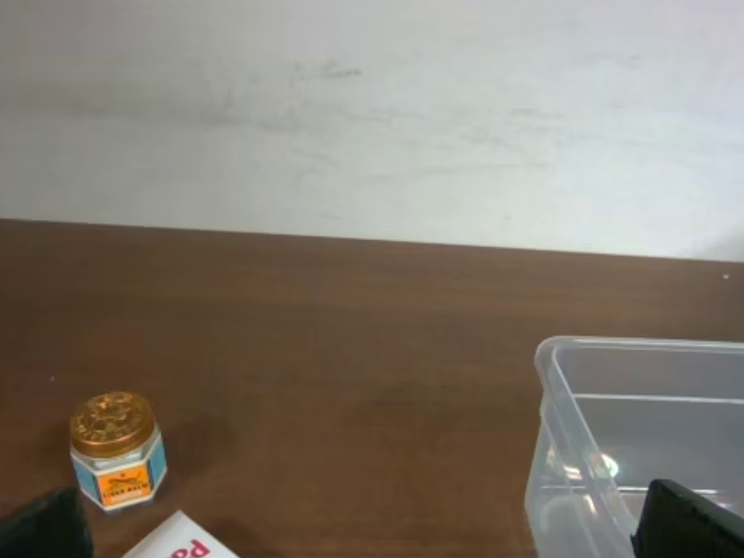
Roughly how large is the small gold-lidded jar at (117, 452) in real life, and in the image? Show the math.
True size ~ 5.8 cm
Edge pixels: (106, 394), (128, 506)
Size in pixels = sqrt((128 - 106)**2 + (506 - 394)**2) = 114 px
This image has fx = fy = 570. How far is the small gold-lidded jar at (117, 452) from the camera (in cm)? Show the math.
Distance = focal length * true size / size in pixels = 570 * 5.8 / 114 = 29.0 cm
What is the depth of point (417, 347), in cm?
45.0
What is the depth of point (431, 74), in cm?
55.0
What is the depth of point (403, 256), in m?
0.597
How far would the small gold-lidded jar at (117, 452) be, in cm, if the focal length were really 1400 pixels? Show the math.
Distance = focal length * true size / size in pixels = 1400 * 5.8 / 114 = 71.2 cm
